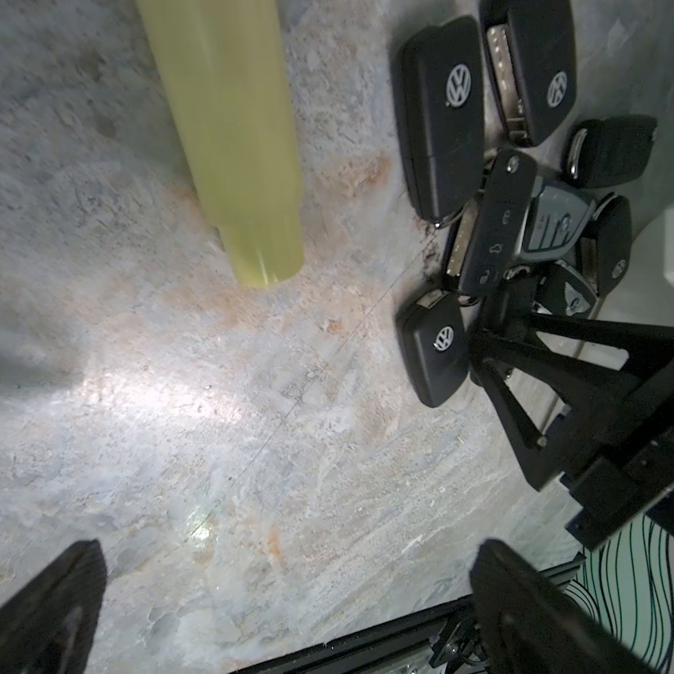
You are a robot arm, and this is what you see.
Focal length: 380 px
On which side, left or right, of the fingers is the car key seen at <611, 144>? Right
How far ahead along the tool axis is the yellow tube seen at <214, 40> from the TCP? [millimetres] Approx. 40 mm
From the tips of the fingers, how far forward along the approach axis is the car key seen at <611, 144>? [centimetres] Approx. 16.0 cm
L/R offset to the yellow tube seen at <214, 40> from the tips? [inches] Left 0.6 in
